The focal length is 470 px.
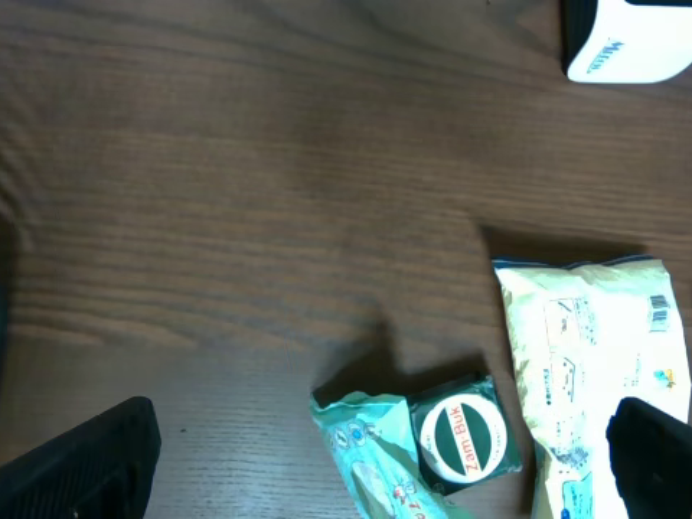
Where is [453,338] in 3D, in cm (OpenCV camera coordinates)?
(7.5, 5.4, 31.9)

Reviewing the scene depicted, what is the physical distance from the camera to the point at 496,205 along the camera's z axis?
1.075 feet

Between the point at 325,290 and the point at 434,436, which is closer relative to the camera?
the point at 434,436

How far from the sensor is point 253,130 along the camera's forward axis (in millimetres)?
327

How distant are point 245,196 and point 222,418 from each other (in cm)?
14.7

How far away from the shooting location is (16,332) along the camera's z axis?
1.020 ft

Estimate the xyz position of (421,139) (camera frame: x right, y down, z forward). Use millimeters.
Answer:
(54, -86, 330)

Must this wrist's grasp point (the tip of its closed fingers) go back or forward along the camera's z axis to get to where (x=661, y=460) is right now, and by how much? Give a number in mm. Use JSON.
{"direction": "back", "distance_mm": 25}

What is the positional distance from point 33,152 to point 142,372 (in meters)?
0.162

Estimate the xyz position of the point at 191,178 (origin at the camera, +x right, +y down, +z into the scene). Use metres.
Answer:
(-0.104, -0.055, 0.323)

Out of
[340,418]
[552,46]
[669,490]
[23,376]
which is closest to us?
[669,490]

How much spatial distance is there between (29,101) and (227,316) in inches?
7.63

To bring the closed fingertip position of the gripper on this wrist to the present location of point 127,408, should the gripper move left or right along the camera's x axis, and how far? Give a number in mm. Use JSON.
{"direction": "left", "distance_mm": 48}

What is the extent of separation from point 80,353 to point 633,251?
1.271 ft

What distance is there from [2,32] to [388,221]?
0.287 m

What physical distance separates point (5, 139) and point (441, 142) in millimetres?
292

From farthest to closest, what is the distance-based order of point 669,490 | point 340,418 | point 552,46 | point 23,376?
1. point 552,46
2. point 23,376
3. point 340,418
4. point 669,490

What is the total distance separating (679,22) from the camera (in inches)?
11.00

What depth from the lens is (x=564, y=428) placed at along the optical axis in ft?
0.870

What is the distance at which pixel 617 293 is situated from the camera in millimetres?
274

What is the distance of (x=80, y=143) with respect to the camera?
0.322 metres

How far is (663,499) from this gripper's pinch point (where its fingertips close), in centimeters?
5.1

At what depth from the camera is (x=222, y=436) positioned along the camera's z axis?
310mm

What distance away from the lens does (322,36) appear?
13.13 inches

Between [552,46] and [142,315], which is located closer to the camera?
[142,315]

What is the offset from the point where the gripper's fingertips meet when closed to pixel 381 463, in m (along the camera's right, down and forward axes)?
(0.014, 0.080, 0.164)
